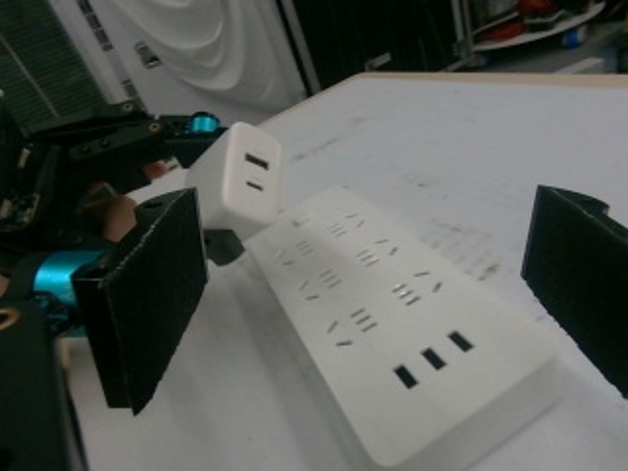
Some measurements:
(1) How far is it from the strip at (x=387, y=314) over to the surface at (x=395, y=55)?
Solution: 174.8 centimetres
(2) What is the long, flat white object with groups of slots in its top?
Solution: It is a power strip.
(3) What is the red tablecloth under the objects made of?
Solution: There's no red tablecloth; the surface is whitish.
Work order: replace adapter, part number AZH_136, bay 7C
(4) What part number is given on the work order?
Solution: AZH_136
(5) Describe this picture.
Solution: Black robot grippers hold a white charger with two ports above a pale, marked tabletop, next to a white power strip.
